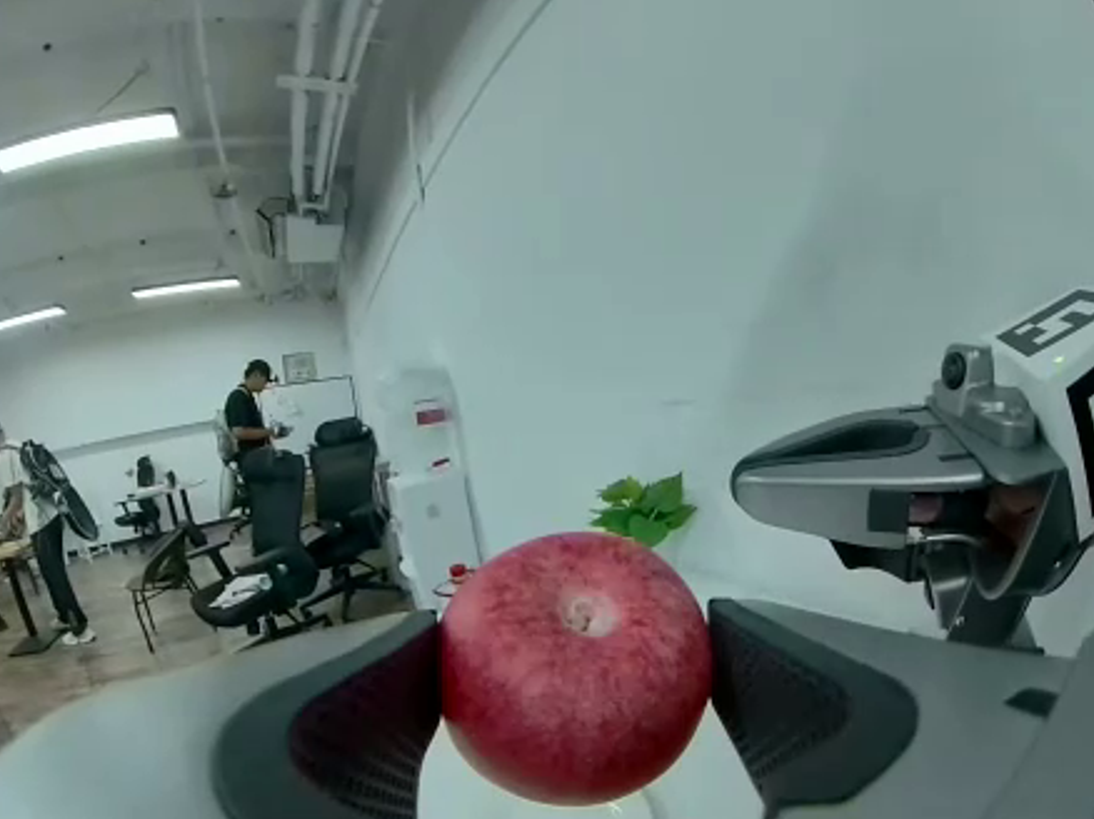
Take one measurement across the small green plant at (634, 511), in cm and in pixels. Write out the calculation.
True size: about 17.1 cm
Endpoints: (594, 516), (694, 506)
Size in pixels = sqrt((694 - 594)^2 + (516 - 506)^2) = 100 px
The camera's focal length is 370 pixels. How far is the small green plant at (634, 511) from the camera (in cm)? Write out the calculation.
Distance from the camera = focal length * true size / size in pixels = 370 * 17.1 / 100 = 63.3 cm
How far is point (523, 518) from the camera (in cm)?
118.2
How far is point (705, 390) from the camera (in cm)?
58.8
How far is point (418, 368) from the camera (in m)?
1.484
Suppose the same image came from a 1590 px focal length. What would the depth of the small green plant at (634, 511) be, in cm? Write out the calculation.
Distance from the camera = focal length * true size / size in pixels = 1590 * 17.1 / 100 = 271.9 cm
